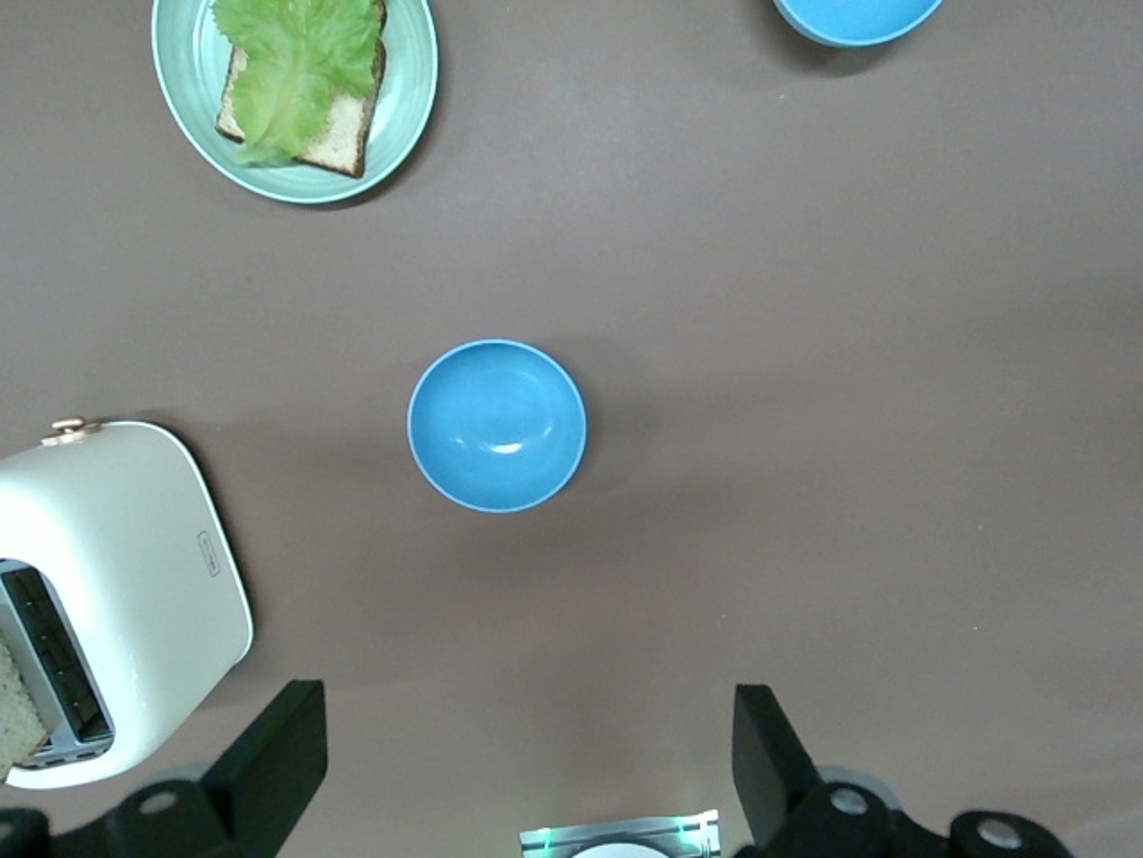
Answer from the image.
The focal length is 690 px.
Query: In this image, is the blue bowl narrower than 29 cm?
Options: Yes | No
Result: Yes
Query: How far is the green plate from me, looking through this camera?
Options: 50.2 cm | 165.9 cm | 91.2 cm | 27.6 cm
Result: 50.2 cm
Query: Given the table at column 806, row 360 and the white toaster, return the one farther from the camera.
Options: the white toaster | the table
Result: the table
